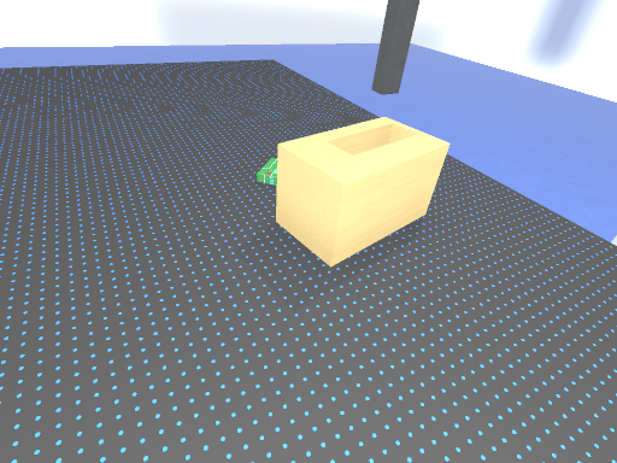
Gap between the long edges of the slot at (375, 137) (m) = 0.028
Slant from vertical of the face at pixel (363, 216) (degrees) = 0
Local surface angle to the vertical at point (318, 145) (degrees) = 90
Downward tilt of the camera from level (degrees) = 37
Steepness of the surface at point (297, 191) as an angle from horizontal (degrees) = 90
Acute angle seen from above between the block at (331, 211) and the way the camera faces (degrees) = 46
